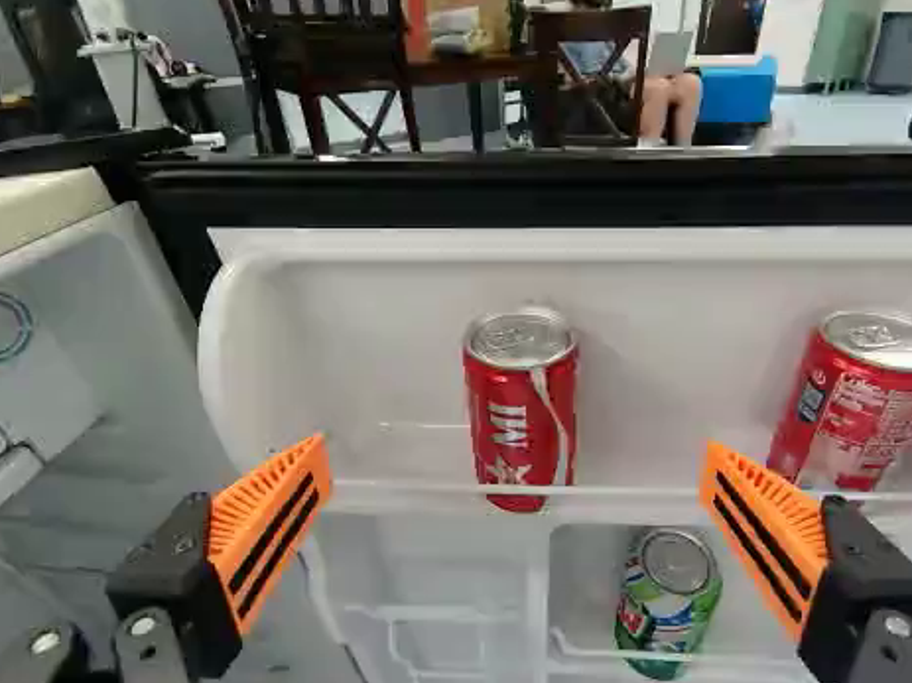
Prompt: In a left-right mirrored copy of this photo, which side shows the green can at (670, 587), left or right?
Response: Left

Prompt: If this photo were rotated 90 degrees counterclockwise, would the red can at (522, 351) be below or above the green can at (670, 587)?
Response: Below

